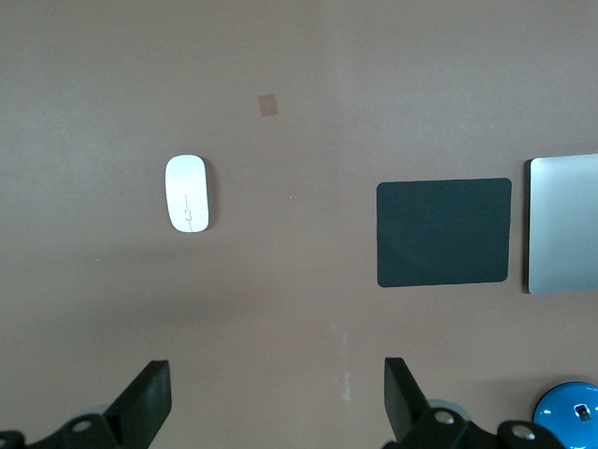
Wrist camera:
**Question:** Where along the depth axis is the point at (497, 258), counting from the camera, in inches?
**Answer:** 22.2 in

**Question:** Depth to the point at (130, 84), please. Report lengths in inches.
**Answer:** 20.0 in

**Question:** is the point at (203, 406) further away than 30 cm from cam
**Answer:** yes

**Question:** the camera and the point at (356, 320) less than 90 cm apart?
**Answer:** yes

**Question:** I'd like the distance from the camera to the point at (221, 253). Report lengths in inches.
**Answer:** 21.7 in

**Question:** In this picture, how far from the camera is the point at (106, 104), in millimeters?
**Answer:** 513 mm

